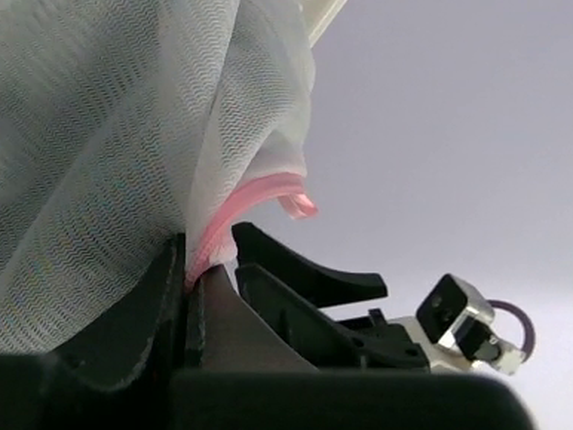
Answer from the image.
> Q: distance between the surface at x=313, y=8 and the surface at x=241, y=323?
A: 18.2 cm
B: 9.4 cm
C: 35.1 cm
C
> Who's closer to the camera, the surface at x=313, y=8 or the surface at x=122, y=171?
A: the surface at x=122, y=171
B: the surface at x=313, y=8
A
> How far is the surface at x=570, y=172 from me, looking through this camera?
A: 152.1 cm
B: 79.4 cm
B
